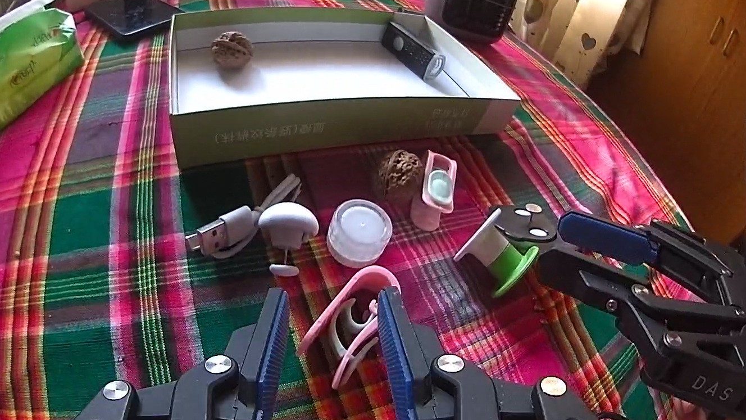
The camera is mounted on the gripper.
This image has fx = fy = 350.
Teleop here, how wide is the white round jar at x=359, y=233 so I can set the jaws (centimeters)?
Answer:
approximately 2.7 centimeters
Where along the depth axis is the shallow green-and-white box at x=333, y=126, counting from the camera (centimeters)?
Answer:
approximately 18.8 centimeters
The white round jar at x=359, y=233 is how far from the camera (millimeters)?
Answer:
approximately 150 millimeters
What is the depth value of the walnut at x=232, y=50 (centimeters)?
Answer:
approximately 22.2 centimeters
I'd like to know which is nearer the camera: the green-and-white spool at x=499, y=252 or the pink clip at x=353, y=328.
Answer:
the pink clip
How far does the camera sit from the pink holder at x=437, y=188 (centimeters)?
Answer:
approximately 16.9 centimeters
